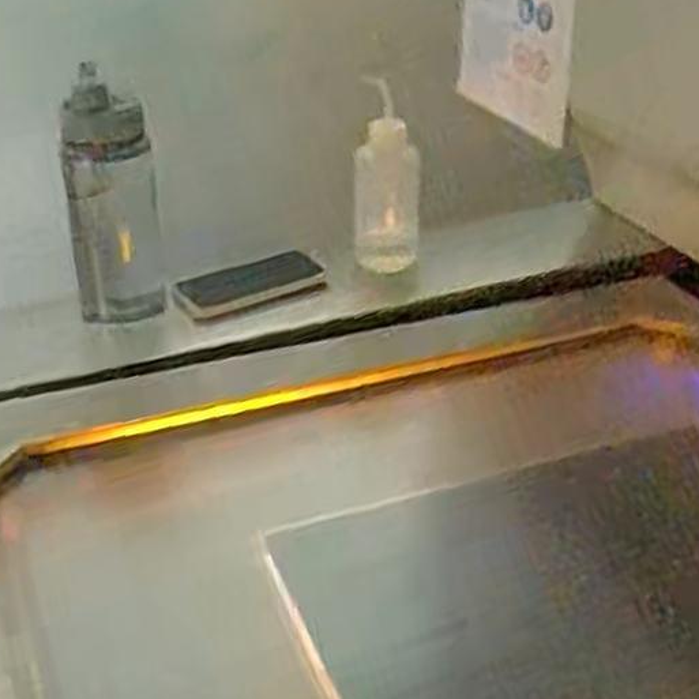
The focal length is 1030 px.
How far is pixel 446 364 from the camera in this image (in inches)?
43.56

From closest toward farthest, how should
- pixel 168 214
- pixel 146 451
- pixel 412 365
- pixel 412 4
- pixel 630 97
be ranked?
1. pixel 146 451
2. pixel 412 365
3. pixel 630 97
4. pixel 412 4
5. pixel 168 214

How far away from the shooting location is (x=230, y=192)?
5.451 feet

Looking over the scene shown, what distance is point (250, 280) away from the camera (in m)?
1.173

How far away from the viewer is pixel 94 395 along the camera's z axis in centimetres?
99.2

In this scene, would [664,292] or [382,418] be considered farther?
[664,292]

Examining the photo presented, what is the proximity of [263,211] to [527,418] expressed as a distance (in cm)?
73.9

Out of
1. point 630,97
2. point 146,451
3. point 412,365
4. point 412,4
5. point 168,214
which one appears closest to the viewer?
point 146,451

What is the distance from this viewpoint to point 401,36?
1.461 meters

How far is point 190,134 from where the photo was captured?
1.573m

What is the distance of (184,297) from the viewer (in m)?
1.141

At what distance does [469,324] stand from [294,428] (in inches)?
9.44

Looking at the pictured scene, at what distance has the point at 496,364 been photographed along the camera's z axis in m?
1.117

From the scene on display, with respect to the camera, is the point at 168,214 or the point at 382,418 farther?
the point at 168,214

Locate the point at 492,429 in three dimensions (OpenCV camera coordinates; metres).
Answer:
(0.146, 0.082, 1.055)

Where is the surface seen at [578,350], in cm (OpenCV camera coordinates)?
(25.4, 0.1, 114.1)

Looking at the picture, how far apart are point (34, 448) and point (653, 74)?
79.0 centimetres

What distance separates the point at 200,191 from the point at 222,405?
2.364 ft

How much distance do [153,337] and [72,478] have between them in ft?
0.667

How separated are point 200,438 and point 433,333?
0.283m

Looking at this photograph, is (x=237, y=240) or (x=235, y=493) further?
(x=237, y=240)

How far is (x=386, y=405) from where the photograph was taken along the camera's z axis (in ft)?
3.495

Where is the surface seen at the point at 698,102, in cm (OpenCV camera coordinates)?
(40.5, -28.5, 117.3)
